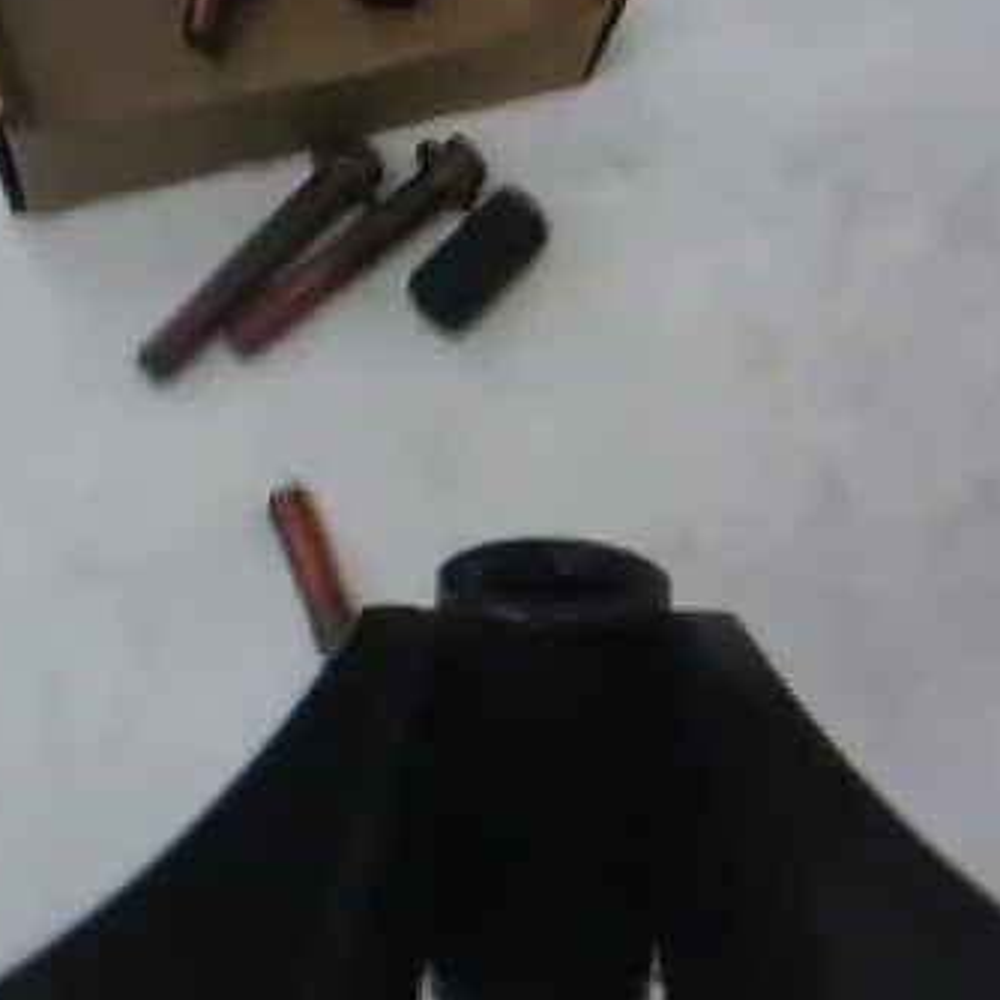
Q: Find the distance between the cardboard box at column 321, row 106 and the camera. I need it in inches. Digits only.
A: 13.8
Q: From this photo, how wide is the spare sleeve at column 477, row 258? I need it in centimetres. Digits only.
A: 1.8
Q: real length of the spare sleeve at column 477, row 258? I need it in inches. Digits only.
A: 1.6
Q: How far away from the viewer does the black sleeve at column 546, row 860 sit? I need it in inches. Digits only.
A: 4.2
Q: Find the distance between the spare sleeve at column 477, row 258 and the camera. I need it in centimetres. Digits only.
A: 34.9
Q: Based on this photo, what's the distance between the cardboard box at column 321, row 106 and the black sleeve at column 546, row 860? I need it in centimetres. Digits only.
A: 26.5
